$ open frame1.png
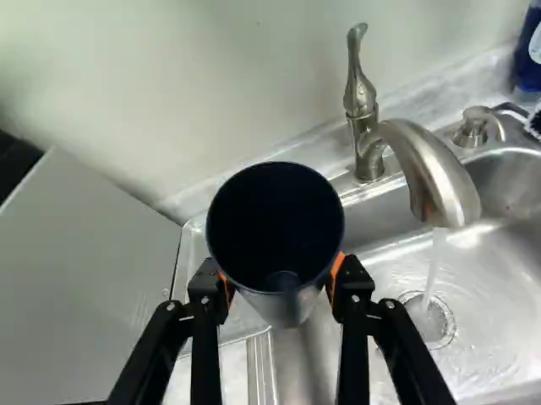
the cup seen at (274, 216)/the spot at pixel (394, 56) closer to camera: The cup seen at (274, 216).
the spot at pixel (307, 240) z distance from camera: 18 cm.
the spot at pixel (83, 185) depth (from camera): 35 cm.
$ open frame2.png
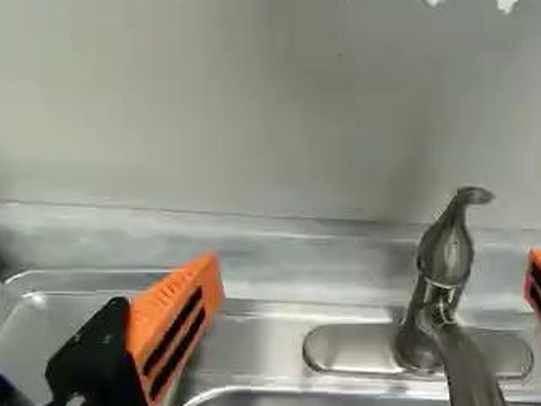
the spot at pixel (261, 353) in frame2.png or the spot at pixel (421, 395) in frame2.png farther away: The spot at pixel (261, 353) in frame2.png.
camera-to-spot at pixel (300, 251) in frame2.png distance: 47 cm.
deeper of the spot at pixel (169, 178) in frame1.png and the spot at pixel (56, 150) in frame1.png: The spot at pixel (169, 178) in frame1.png.
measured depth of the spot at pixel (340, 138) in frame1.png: 45 cm.
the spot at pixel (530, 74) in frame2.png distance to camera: 29 cm.
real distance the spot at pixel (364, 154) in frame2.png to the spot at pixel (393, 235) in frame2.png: 12 cm.
